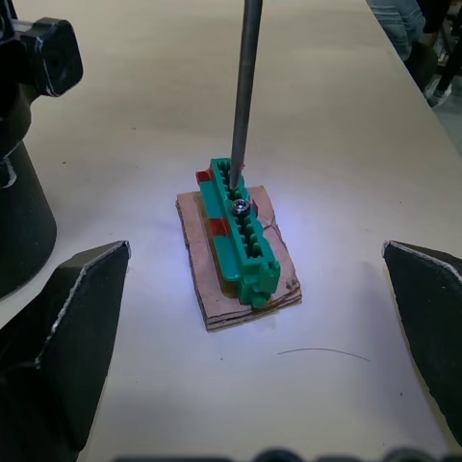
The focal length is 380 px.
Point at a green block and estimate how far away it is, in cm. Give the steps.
Position in the image: (248, 264)
Edges: (214, 243), (260, 223)
Size in pixels = √((260 − 214)² + (243 − 223)²) = 50 px
Real size ≈ 1.3 cm
Distance from the camera = focal length × real size ÷ size in pixels = 380 × 1.3 ÷ 50 = 9.9 cm
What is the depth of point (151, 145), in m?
0.151
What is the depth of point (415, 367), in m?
0.091
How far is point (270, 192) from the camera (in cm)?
13.3
